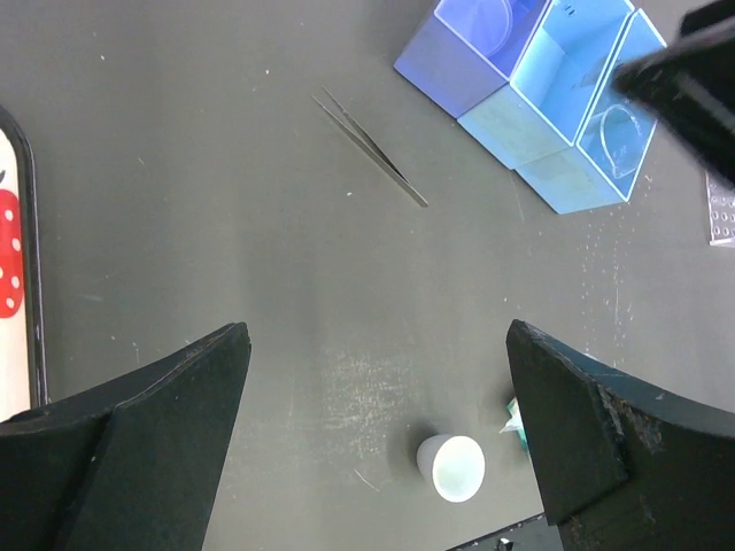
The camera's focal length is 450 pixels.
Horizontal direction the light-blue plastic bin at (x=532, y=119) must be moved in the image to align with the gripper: left.
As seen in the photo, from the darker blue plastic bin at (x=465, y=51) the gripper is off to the left.
